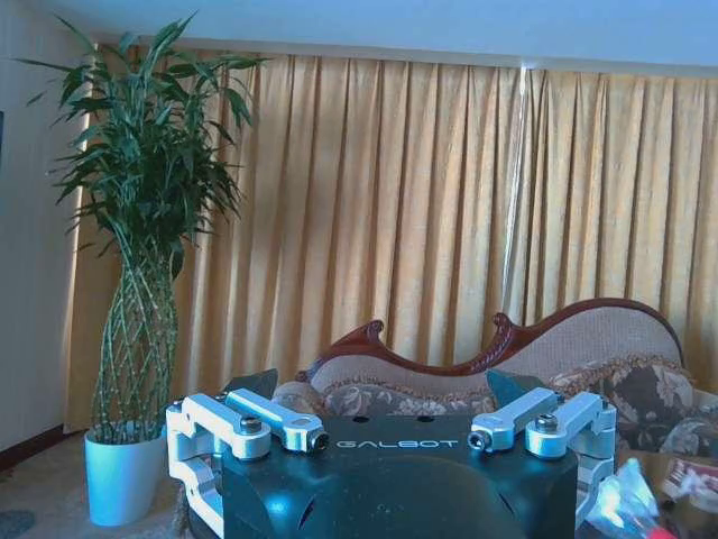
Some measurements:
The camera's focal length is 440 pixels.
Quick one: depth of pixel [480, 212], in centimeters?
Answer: About 248.4 cm.
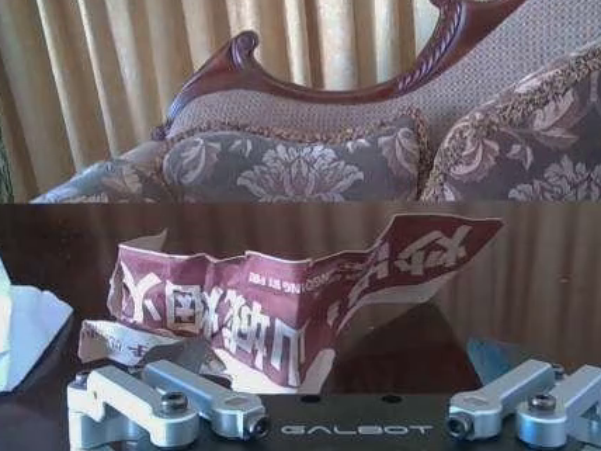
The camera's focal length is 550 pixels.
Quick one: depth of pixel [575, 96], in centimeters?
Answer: About 116.9 cm.
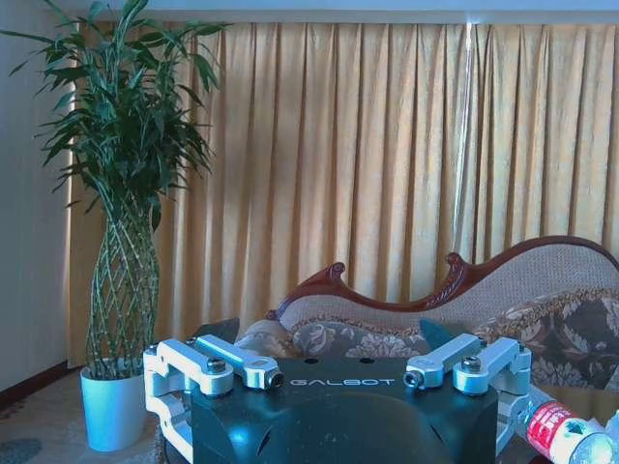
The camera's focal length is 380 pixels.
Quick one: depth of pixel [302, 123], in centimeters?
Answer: About 240.6 cm.
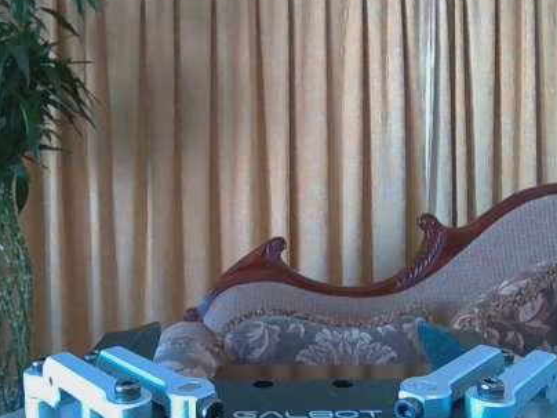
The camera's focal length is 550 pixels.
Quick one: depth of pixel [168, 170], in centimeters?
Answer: About 251.7 cm.
